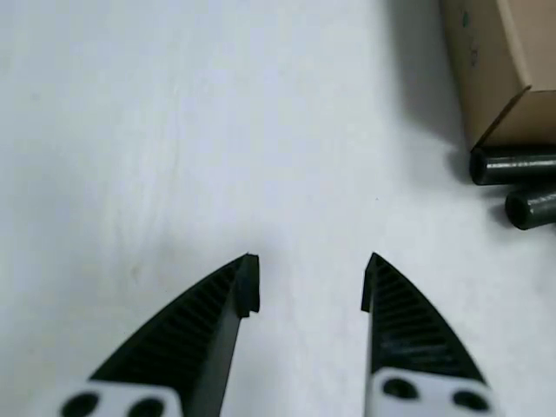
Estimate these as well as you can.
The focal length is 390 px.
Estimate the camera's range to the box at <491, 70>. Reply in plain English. It's roughly 17.6 cm from the lens.
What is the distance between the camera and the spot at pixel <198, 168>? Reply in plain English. Approximately 20.7 cm.
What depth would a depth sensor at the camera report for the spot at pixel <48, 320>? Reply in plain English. I'd estimate 18.2 cm.
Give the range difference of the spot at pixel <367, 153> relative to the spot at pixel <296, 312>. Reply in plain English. The spot at pixel <367, 153> is farther by 2.8 cm.
